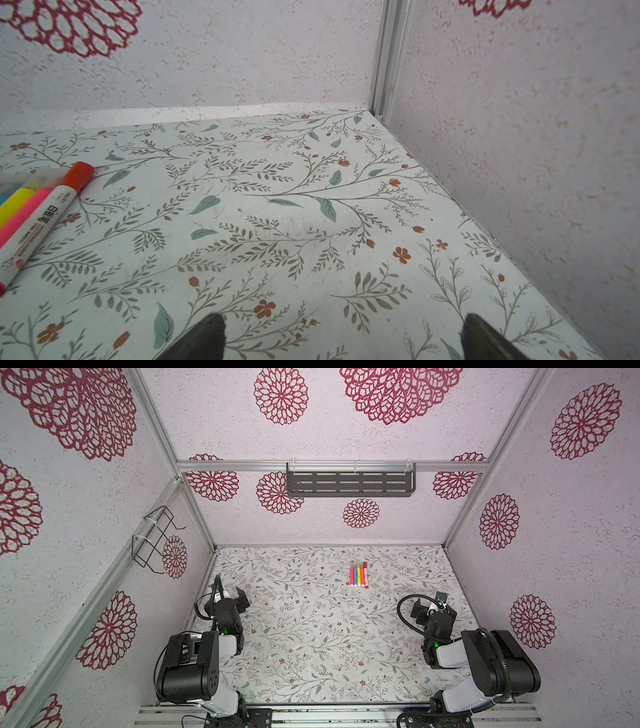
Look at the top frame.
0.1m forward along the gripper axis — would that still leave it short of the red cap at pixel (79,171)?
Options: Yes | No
Yes
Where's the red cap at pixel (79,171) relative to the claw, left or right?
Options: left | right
left
